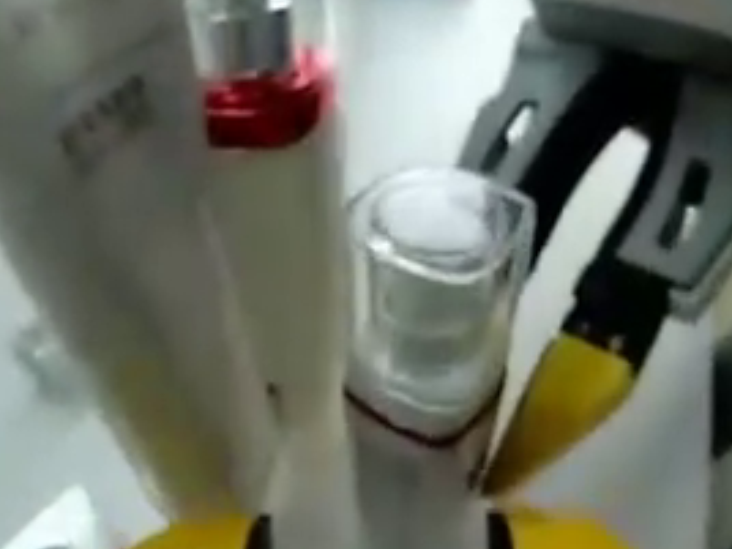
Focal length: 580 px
Operator: what is distance between point (503, 36) and point (626, 140)
(in millimetres) A rough figure will do. Number only.
Robot: 255
Operator: What's the range from the camera to point (301, 208)? (in millimetres) A rough figure will do. Number only.
Robot: 130
Operator: Estimate the true distance between point (301, 208) and point (173, 113). (in millimetres) A rough figure will do. Number only.
Robot: 44
Operator: Estimate the real-world distance between point (583, 148) and point (667, 269). (in millimetres) A rough figure will do. Number only.
Robot: 58
Operator: Give the depth of point (121, 517) relative to the camera. (in millimetres) A rough figure will do. Number only.
Robot: 173
